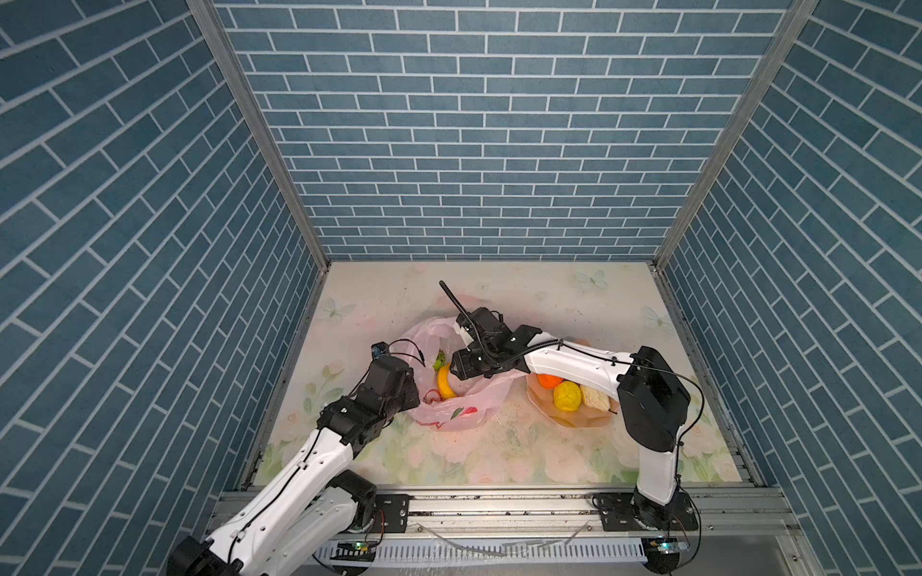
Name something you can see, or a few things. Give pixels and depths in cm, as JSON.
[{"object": "aluminium base rail", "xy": [445, 529], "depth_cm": 74.2}]
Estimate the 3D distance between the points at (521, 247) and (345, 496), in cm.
88.5
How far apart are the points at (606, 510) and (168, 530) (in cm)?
84.1
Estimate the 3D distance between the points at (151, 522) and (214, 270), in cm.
46.6
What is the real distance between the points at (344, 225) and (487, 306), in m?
0.539
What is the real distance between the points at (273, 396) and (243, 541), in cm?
62.9
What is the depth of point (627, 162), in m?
0.984
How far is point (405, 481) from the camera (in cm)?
79.8
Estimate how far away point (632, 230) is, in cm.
117.9
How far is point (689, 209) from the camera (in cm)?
108.5
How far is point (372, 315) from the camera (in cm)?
108.7
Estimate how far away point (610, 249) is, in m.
1.244
